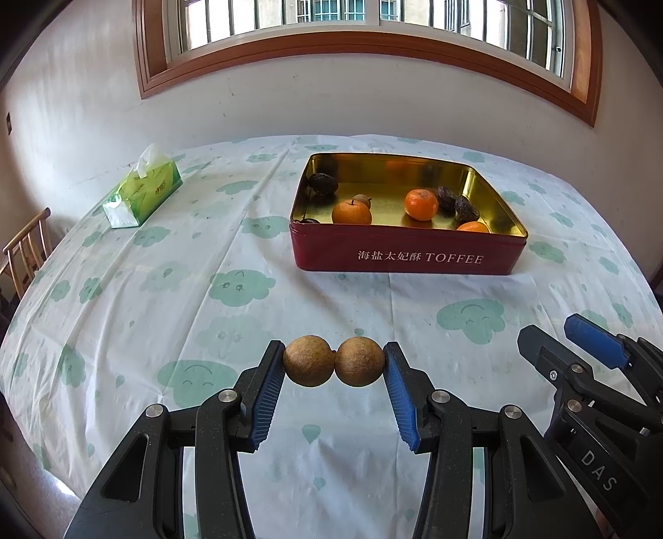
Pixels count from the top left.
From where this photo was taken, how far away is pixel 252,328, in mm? Somewhere near 196 mm.
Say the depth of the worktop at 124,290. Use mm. About 224 mm.
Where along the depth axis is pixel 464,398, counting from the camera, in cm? Looks like 15.1 cm.
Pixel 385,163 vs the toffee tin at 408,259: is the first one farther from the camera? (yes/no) Yes
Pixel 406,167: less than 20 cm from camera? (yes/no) No
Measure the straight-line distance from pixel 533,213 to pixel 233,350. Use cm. They're about 47.3 cm apart.
